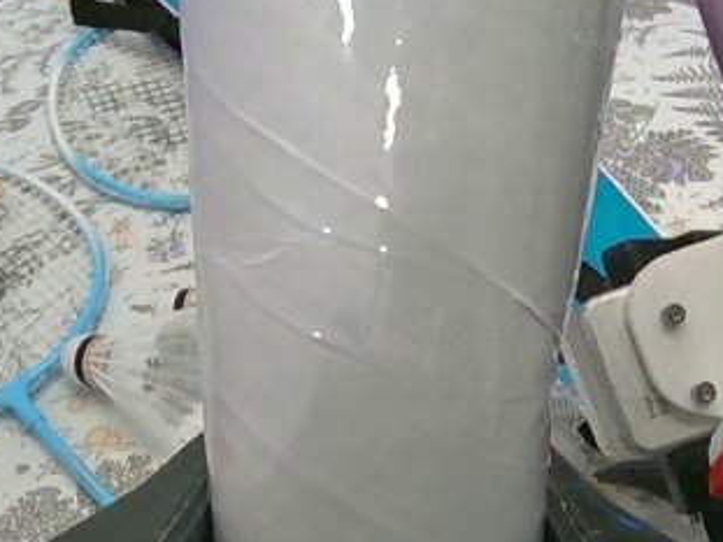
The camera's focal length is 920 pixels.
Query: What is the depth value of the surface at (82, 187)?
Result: 57.2 centimetres.
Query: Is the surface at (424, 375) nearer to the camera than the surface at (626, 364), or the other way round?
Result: The surface at (424, 375).
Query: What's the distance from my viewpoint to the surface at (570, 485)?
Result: 11.1 centimetres.
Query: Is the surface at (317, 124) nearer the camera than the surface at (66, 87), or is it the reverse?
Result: The surface at (317, 124).
